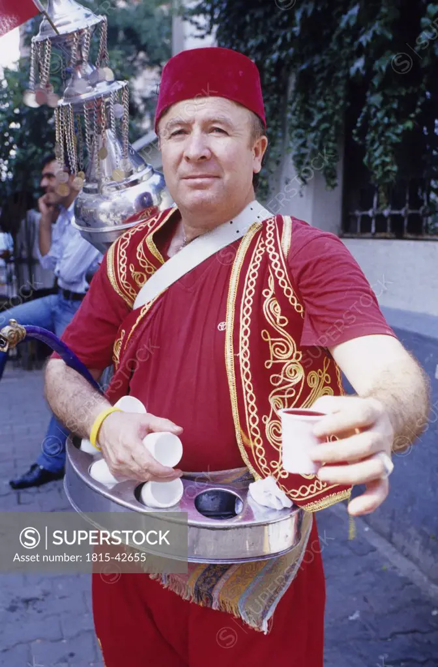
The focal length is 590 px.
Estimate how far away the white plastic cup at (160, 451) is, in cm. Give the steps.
Edge pixels: (143, 444), (182, 444)
True size ≈ 7.8 cm
Size in pixels = 182 - 143 = 39 px
Distance = focal length · true size / size in pixels = 590 · 7.8 / 39 = 118.0 cm
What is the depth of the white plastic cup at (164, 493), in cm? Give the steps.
Edge pixels: (140, 497), (183, 492)
True size ≈ 9.1 cm
Size in pixels = √((183 - 140)² + (497 - 492)²) = 43 px
Distance = focal length · true size / size in pixels = 590 · 9.1 / 43 = 124.9 cm
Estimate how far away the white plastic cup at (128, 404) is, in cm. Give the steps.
Edge pixels: (114, 405), (145, 407)
True size ≈ 7.0 cm
Size in pixels = √((145 - 114)² + (407 - 405)²) = 31 px
Distance = focal length · true size / size in pixels = 590 · 7.0 / 31 = 133.2 cm
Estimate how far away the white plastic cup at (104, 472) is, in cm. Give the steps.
Edge pixels: (94, 461), (111, 486)
True size ≈ 6.6 cm
Size in pixels = √((111 - 94)² + (486 - 461)²) = 30 px
Distance = focal length · true size / size in pixels = 590 · 6.6 / 30 = 129.8 cm
